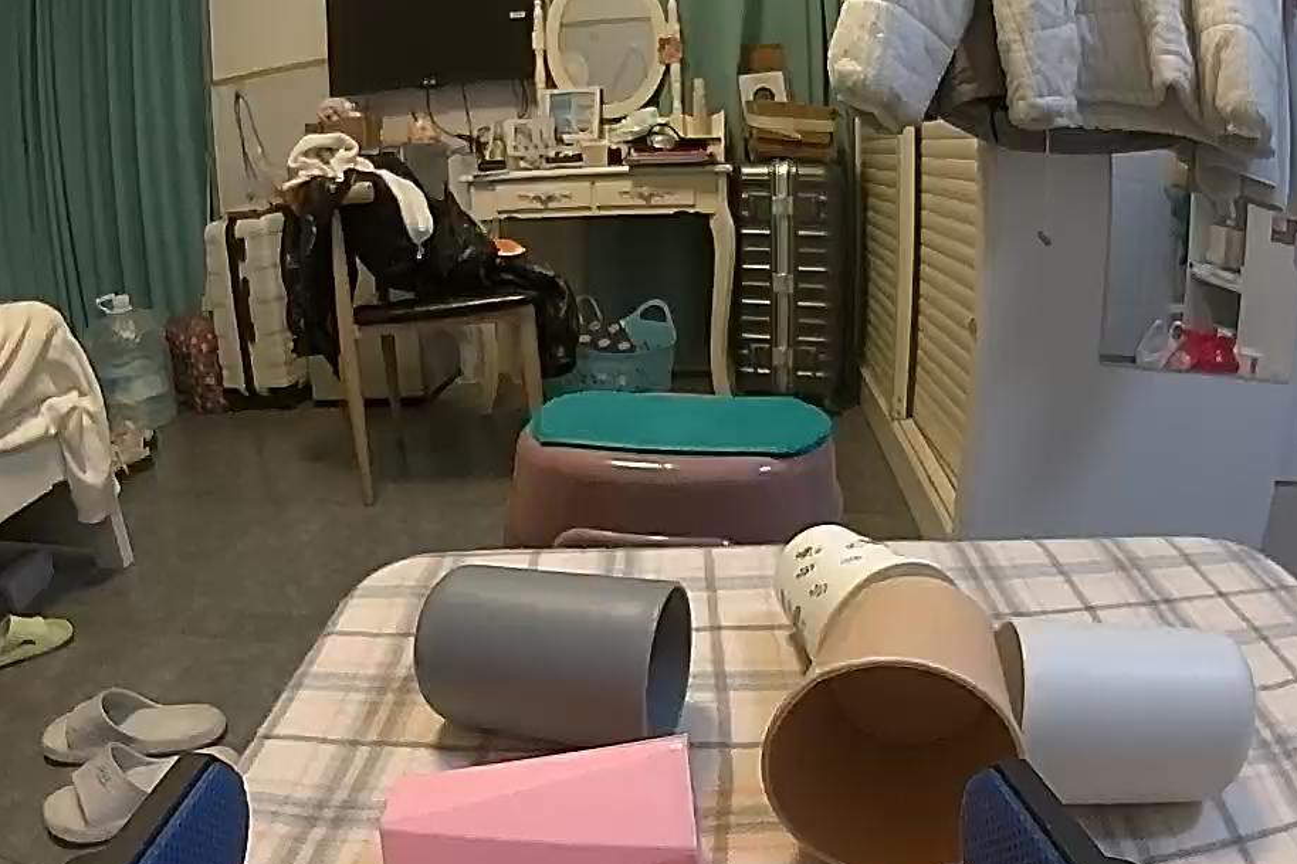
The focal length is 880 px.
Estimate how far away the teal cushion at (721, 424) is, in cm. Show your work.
Physical size ≈ 30.4 cm
Endpoints: (532, 418), (830, 428)
Apparent size = sqrt((830 - 532)^2 + (428 - 418)^2) = 298 px
Distance = focal length * physical size / apparent size = 880 * 30.4 / 298 = 89.8 cm
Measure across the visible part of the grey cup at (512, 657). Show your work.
Physical size ≈ 11.5 cm
Endpoints: (413, 648), (689, 673)
Apparent size = sqrt((689 - 413)^2 + (673 - 648)^2) = 277 px
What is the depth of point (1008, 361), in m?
1.180
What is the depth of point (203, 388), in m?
2.728
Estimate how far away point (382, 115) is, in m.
2.616
